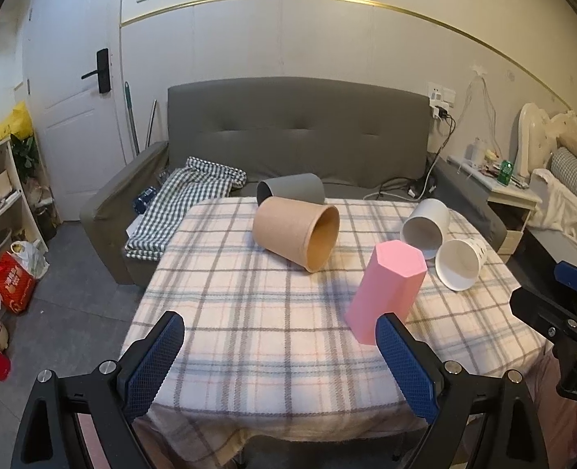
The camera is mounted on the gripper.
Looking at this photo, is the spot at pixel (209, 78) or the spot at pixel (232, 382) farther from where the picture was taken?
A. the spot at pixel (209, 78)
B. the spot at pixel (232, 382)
A
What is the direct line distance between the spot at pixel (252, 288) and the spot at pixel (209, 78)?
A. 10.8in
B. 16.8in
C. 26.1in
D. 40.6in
D
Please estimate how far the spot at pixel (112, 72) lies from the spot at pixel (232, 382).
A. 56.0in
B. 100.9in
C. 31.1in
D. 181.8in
A
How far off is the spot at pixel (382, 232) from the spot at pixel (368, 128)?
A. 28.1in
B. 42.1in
A
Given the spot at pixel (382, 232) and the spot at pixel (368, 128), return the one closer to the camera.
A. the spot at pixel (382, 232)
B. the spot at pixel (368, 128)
A
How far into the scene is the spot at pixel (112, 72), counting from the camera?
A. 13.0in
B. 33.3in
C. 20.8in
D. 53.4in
B
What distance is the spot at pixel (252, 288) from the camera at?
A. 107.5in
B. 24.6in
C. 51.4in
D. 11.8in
D
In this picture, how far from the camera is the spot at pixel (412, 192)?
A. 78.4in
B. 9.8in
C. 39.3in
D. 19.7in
C
